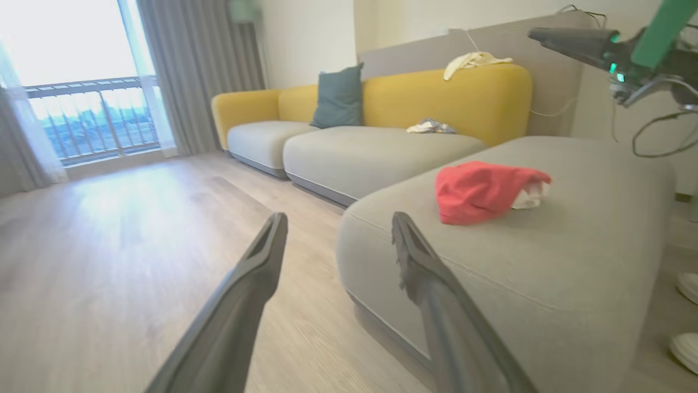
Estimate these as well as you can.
Give the depth of the point at x=542, y=203 relative to the camera.
A: 0.52 m
B: 0.24 m
C: 0.16 m
D: 0.35 m
A: 0.52 m
How far does the camera sit from the yellow sofa located at x=447, y=98?
A: 2.14 m
B: 1.45 m
B: 1.45 m
Tell me which of the point at x=267, y=108 and the point at x=522, y=135 is more distant from the lens.
A: the point at x=522, y=135
B: the point at x=267, y=108
B: the point at x=267, y=108
How far is the point at x=108, y=345 from where the picture was taken?
A: 0.74 m
B: 0.35 m
A: 0.74 m
Report the depth value at the point at x=466, y=100.
A: 2.34 m
B: 1.37 m
B: 1.37 m
Find the depth of the point at x=134, y=373.
A: 0.66 m
B: 0.45 m
C: 0.95 m
A: 0.66 m
